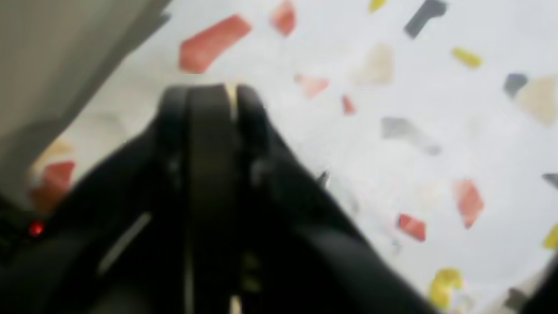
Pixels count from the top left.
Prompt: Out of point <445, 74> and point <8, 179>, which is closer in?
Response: point <8, 179>

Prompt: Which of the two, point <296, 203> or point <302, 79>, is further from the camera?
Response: point <302, 79>

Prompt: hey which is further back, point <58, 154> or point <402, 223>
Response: point <402, 223>

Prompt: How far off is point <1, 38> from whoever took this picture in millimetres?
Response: 153

